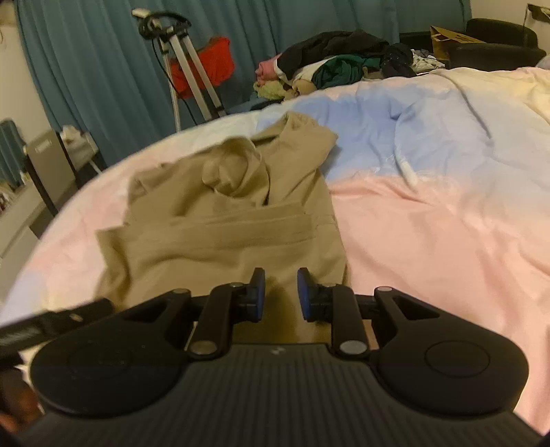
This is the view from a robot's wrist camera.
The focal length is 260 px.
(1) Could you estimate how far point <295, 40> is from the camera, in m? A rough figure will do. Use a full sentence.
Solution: The z-distance from the camera to point <295, 40> is 1.12 m.
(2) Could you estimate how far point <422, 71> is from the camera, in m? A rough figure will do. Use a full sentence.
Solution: The z-distance from the camera to point <422, 71> is 0.81 m.
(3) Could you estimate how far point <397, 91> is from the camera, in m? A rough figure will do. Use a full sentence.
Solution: The z-distance from the camera to point <397, 91> is 0.34 m.
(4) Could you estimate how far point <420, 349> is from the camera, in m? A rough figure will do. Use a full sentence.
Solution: The z-distance from the camera to point <420, 349> is 0.05 m.
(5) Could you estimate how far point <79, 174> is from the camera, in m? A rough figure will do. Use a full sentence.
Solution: The z-distance from the camera to point <79, 174> is 1.22 m.
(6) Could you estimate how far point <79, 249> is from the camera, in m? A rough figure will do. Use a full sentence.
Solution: The z-distance from the camera to point <79, 249> is 0.34 m.
